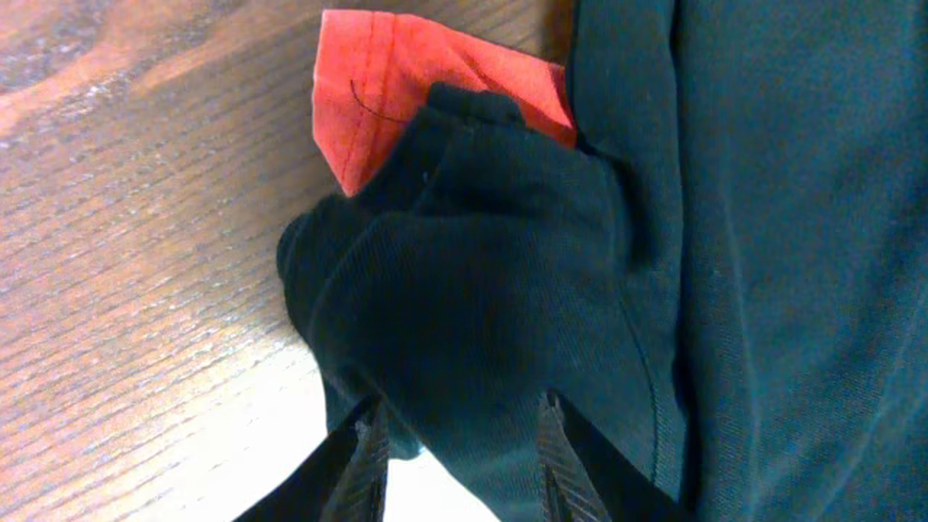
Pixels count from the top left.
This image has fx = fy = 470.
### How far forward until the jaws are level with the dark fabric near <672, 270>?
5 cm or so.

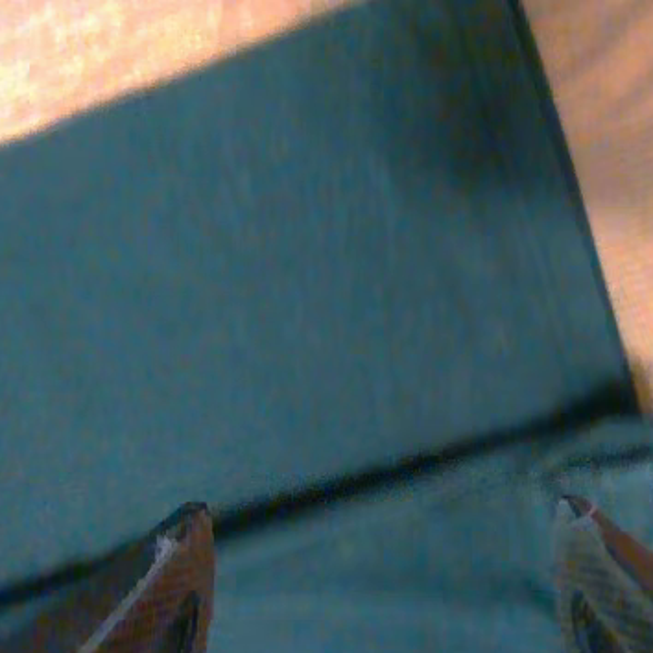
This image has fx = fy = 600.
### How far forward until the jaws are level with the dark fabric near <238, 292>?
15 cm or so.

